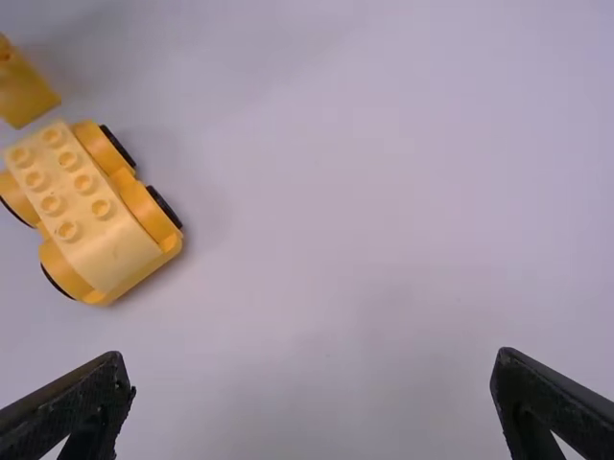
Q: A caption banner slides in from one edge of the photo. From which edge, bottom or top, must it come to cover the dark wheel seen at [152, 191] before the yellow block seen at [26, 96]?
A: bottom
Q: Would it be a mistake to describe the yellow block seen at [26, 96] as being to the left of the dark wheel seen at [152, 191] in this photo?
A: no
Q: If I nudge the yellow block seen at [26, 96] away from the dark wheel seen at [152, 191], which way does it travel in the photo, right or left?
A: left
